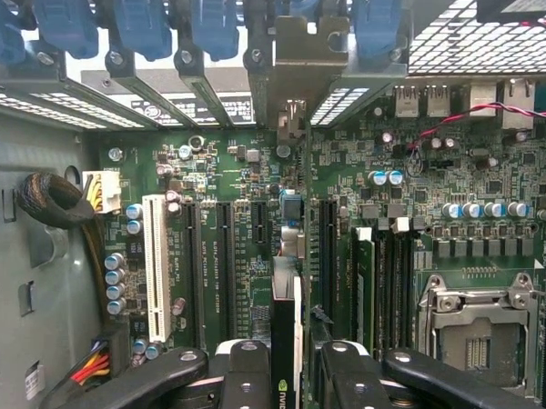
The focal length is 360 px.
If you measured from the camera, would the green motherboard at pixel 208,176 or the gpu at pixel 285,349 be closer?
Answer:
The gpu
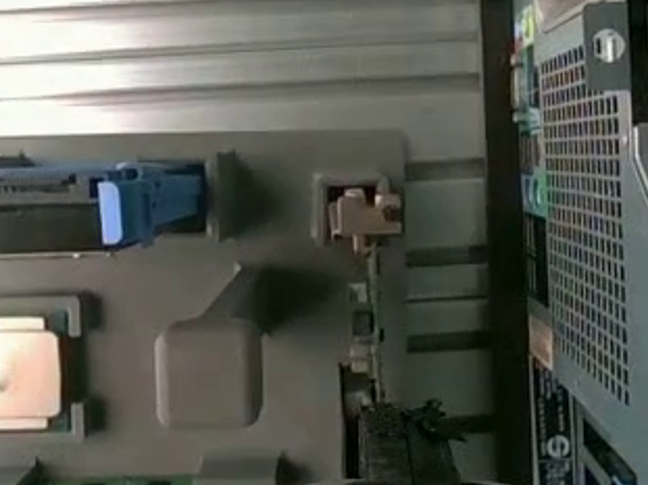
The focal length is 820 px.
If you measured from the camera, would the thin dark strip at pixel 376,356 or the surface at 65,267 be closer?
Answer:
The thin dark strip at pixel 376,356
